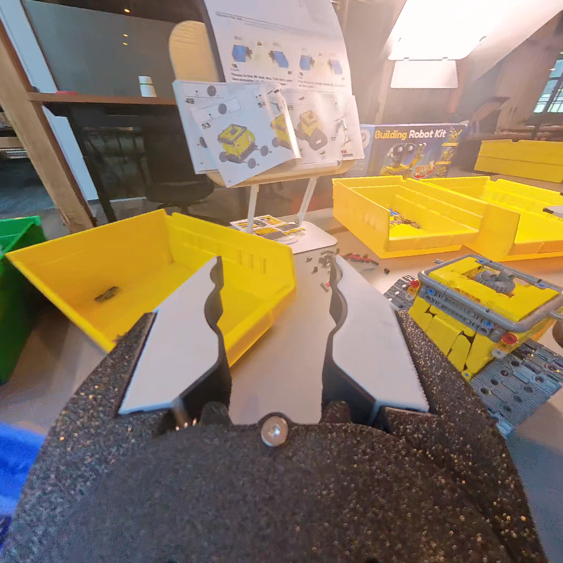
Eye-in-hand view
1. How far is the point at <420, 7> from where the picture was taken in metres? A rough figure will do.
around 0.49 m
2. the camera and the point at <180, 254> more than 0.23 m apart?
yep
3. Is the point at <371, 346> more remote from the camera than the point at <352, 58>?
nope
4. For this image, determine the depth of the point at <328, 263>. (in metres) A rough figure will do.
around 0.46 m
